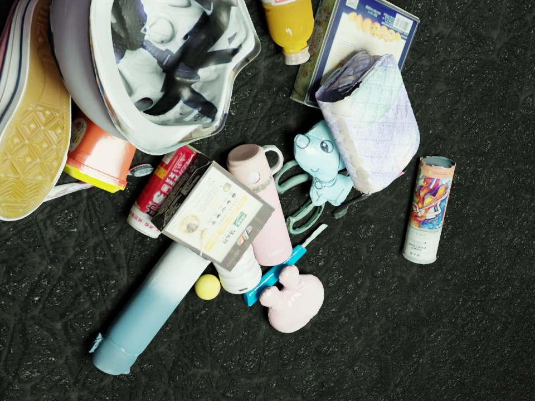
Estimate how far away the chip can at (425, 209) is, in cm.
104.4
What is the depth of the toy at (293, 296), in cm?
92.4
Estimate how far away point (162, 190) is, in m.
0.67
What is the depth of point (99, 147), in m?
0.57
